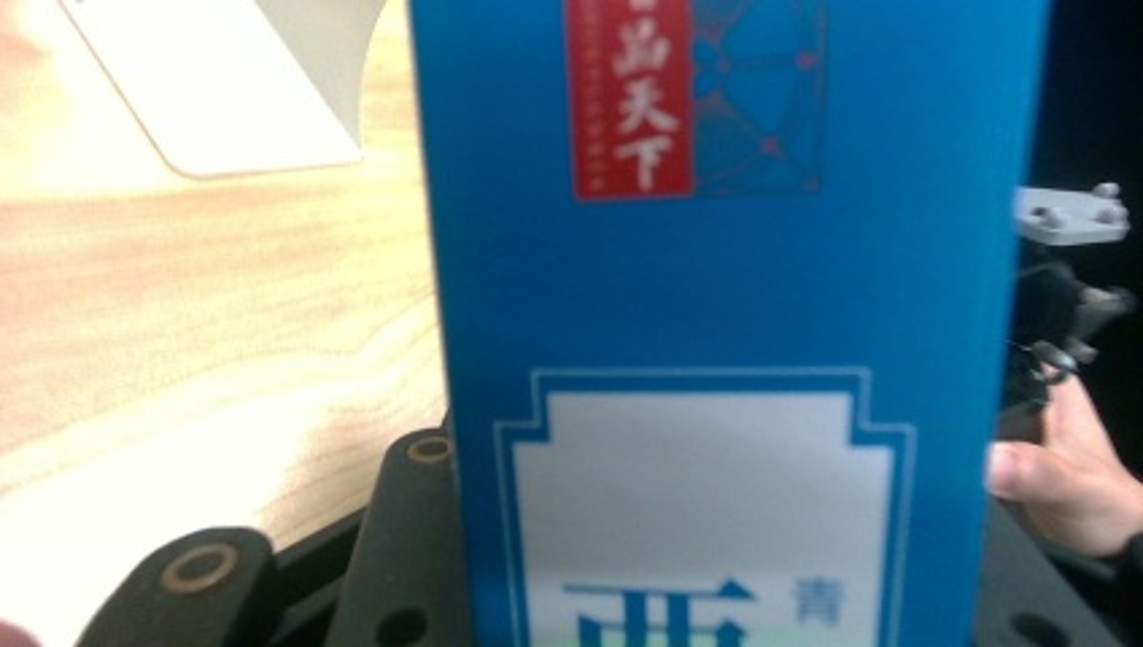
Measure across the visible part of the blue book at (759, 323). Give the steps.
Physical size ≈ 4.1 cm
Edge pixels: (443, 323), (1004, 323)
Size in the image = 1004 - 443 = 561 px
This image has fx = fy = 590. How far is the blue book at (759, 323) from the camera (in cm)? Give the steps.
Distance from the camera = focal length * physical size / size in the image = 590 * 4.1 / 561 = 4.3 cm
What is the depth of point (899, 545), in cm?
4.7
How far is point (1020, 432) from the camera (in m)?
0.194
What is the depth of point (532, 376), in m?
0.047
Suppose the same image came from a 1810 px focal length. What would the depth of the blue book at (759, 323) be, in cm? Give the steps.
Distance from the camera = focal length * physical size / size in the image = 1810 * 4.1 / 561 = 13.2 cm
